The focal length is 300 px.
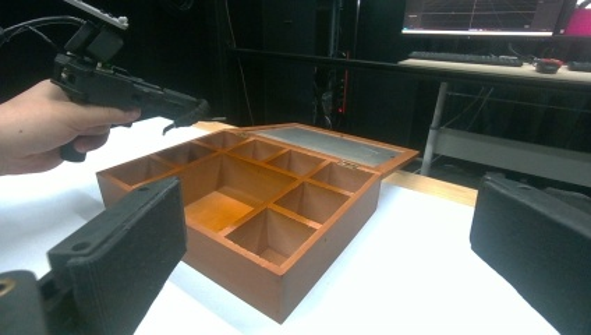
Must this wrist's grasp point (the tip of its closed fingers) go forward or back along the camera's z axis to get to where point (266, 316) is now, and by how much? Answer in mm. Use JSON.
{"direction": "forward", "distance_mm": 119}

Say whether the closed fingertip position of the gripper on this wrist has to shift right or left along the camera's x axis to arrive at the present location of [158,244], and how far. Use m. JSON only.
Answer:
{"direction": "left", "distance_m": 0.044}

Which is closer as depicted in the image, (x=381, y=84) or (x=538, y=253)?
(x=538, y=253)

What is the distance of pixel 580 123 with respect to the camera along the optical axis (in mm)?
1551

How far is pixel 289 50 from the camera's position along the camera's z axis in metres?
1.634

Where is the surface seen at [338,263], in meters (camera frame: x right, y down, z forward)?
(0.041, 0.091, 0.289)

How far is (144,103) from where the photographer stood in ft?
1.071

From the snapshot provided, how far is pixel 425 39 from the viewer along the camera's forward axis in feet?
5.008

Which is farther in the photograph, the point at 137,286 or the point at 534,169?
the point at 534,169

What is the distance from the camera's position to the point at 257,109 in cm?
187.4

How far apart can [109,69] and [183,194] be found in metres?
0.154

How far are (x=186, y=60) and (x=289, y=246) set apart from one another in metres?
1.410

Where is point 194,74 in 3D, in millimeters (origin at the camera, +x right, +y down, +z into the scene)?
(-508, -466, 1523)

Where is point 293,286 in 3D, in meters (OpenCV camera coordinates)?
(-0.001, 0.089, 0.225)

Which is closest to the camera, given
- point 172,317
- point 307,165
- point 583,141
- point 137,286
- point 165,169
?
point 137,286

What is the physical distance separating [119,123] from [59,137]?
5.4cm

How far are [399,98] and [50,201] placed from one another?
1689mm

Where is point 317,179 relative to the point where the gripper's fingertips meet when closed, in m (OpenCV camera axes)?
(0.017, 0.007, 0.240)

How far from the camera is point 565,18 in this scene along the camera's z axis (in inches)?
46.19

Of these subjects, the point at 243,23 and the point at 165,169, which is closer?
the point at 165,169

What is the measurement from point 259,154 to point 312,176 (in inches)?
4.85

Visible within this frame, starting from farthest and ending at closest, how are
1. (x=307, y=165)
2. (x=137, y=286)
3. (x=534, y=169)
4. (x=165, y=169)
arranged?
(x=534, y=169)
(x=307, y=165)
(x=165, y=169)
(x=137, y=286)

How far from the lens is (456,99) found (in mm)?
1868

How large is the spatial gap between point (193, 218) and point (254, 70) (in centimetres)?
157.5

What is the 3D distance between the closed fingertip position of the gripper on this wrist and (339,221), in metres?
0.164

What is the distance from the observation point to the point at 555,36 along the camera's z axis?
1210mm

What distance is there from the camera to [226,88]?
161.8 cm
